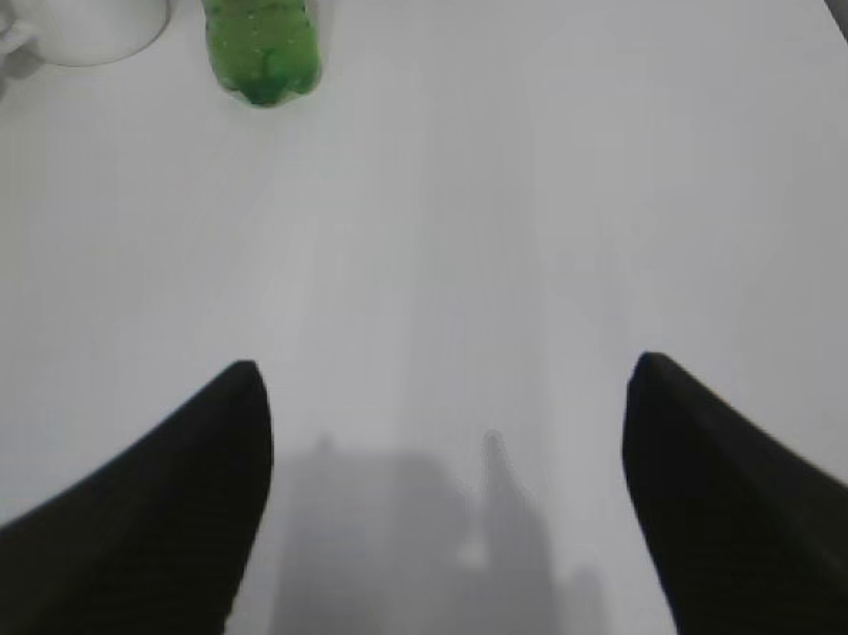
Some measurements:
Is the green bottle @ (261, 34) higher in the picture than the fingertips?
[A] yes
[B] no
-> [A]
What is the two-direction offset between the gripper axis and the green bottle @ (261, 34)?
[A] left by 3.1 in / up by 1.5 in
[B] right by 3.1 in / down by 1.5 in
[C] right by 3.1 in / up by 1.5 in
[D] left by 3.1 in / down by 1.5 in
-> [A]
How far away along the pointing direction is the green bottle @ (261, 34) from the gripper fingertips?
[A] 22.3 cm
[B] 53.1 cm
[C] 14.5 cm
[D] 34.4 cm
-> [A]
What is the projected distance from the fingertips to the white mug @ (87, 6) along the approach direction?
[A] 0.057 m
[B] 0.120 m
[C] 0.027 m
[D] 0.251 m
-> [D]
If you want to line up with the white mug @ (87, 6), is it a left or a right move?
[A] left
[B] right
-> [A]
